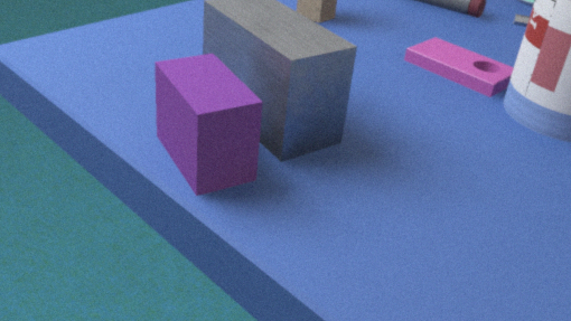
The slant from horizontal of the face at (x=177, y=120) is 90°.
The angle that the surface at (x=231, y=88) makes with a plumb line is 90°.
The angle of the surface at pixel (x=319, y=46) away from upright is 90°.
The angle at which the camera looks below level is 35°.
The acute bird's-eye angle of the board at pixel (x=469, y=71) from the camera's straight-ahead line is 48°.
